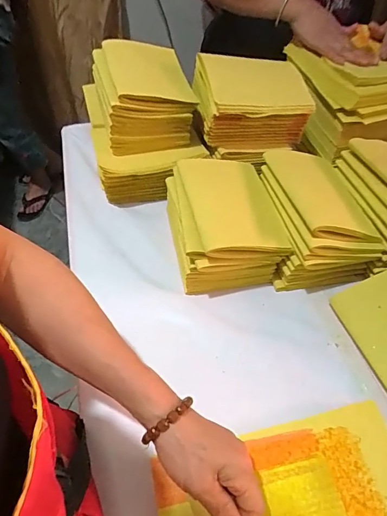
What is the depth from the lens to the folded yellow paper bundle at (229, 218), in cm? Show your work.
Edge pixels: (213, 158), (213, 293)
Real size parallel to the image plane ≈ 18.3 cm
Apparent size = 293 - 158 = 135 px
Focal length ≈ 380 px
Depth = focal length · real size / apparent size = 380 · 18.3 / 135 = 51.5 cm
